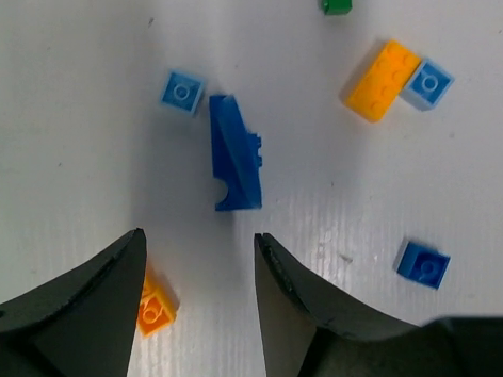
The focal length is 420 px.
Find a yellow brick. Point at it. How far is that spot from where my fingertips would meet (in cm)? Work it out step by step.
Where the fingertips would meet: pixel (198, 239), depth: about 14.9 cm
Yellow brick: pixel (394, 65), depth: about 17.6 cm
Ahead = object depth - fingertip depth = 17.6 - 14.9 = 2.7 cm
Right of the fingertips: about 8.2 cm
Down from the fingertips: about -7.1 cm
Total distance = sqrt(ahead^2 + right^2 + down^2) = sqrt(2.7^2 + 8.2^2 + (-7.1)^2) = 11.2 cm
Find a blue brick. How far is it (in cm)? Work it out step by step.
Pixel: (423, 264)
Edge pixels: (403, 257), (444, 272)
Size in the image = sqrt((444 - 403)^2 + (272 - 257)^2) = 44 px
Real size: about 1.8 cm
Depth = focal length * real size / size in the image = 420 * 1.8 / 44 = 17.2 cm
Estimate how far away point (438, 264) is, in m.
0.185
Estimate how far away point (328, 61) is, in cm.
18.4
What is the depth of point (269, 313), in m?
0.115
